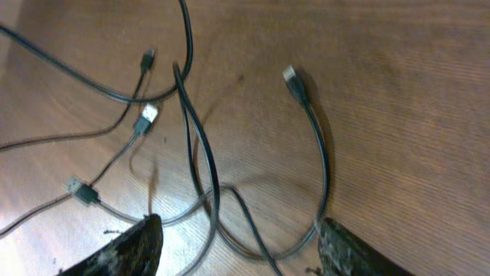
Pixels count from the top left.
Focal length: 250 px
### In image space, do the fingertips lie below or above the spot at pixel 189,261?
above

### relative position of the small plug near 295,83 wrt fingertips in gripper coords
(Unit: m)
right 0.04 metres, up 0.03 metres, forward 0.10 metres

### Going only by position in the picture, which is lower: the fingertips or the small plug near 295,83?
the fingertips

